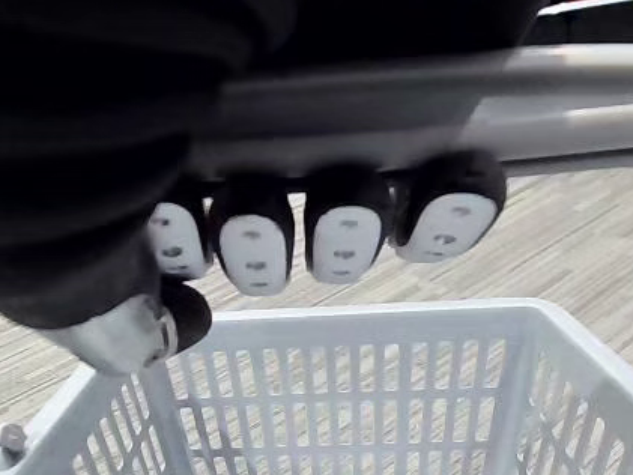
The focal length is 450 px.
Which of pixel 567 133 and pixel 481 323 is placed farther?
pixel 481 323

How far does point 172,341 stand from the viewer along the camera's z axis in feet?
0.32

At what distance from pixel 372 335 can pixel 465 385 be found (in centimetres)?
7.0

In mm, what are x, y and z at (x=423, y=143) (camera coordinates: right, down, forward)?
(18, -16, 82)

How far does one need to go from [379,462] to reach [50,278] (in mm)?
299

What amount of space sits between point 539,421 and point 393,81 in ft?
0.84

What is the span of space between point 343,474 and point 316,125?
0.967 ft

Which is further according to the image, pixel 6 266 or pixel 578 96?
pixel 578 96

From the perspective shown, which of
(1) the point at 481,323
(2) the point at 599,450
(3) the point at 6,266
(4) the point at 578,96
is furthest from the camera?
(1) the point at 481,323

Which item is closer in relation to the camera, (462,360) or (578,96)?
(578,96)

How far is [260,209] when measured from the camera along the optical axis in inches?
3.28

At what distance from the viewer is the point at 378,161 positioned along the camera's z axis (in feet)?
0.28

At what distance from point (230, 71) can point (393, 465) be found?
1.009ft

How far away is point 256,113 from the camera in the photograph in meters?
0.08

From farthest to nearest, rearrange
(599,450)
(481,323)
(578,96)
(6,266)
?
(481,323) > (599,450) > (578,96) > (6,266)

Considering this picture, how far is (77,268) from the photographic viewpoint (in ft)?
0.20

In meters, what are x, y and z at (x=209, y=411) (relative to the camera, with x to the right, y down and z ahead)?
(-0.072, 0.118, 0.293)

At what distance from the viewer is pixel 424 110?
7.8cm

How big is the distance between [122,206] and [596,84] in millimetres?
72

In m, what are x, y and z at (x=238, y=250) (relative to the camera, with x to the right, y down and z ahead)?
(-0.015, 0.003, 0.089)

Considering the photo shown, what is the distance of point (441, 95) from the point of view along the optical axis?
7.7 centimetres

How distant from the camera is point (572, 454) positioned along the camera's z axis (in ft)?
0.74

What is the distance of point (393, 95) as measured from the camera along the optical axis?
0.08 metres
